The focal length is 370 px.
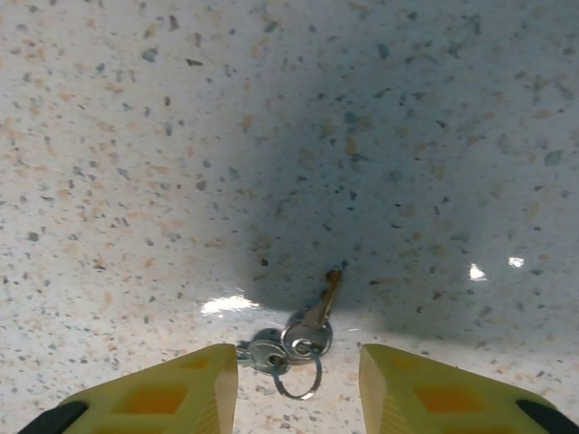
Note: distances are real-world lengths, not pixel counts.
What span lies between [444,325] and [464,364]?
0.013 metres

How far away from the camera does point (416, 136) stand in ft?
0.284

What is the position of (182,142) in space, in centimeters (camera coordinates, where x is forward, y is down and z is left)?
(9.9, -2.0, 2.8)

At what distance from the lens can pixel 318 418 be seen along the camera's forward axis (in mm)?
115

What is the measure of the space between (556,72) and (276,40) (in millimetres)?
61

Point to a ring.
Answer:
[318,379]

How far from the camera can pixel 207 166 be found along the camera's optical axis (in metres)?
0.099

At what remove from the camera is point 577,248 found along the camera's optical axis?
0.281 feet

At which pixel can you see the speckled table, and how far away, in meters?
(273, 134), 0.093 meters

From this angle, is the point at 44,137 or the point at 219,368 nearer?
the point at 219,368

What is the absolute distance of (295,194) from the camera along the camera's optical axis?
97mm

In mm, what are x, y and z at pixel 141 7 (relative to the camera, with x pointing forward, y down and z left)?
(91, -51, 36)

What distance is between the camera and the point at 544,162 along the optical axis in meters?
0.082

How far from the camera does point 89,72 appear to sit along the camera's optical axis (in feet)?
0.325

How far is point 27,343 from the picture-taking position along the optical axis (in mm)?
134

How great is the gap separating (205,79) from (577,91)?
8.3cm

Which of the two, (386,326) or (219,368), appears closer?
(219,368)

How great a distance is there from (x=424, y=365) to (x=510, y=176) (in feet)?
0.153

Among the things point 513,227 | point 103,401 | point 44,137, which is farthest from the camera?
point 44,137
